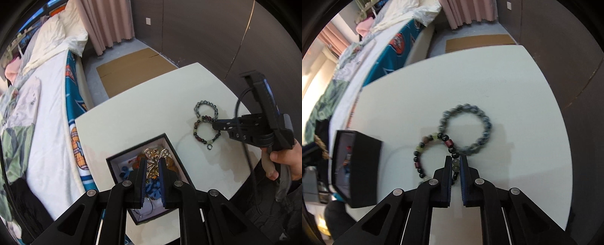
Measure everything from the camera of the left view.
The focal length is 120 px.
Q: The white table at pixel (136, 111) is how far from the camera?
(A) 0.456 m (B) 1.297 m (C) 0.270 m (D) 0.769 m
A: C
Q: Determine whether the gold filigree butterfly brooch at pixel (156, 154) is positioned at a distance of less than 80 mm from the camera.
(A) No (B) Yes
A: A
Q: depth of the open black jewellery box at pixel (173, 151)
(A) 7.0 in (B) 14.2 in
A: A
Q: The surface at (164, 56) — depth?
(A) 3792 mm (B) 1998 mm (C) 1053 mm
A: C
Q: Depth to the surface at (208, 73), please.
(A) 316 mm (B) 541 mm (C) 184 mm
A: A
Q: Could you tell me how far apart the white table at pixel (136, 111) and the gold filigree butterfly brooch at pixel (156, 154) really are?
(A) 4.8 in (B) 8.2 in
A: A
